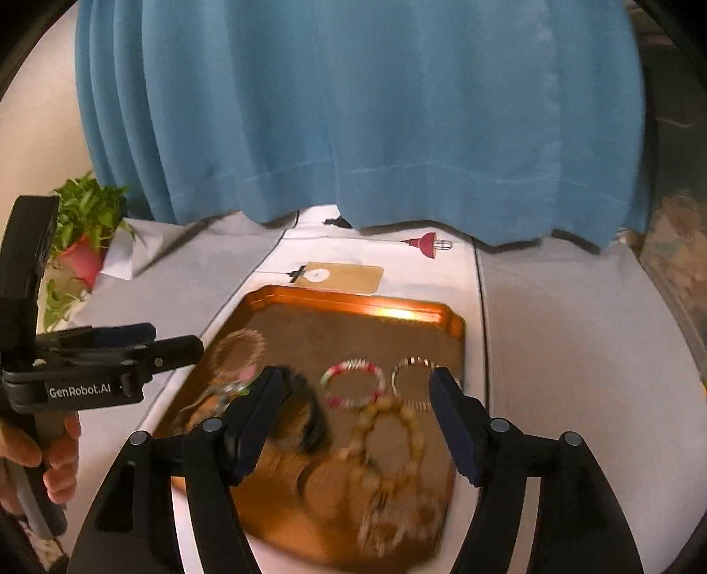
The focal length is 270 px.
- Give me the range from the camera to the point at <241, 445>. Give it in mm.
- Approx. 69 millimeters.
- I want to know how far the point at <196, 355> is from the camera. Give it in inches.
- Approx. 6.0 inches.
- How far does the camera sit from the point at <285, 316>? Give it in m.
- Approx. 0.309 meters.
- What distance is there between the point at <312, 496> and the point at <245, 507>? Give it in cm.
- Approx. 5.3 centimeters.
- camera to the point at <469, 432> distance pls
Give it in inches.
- Approx. 2.9 inches.
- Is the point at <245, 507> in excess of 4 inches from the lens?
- Yes.
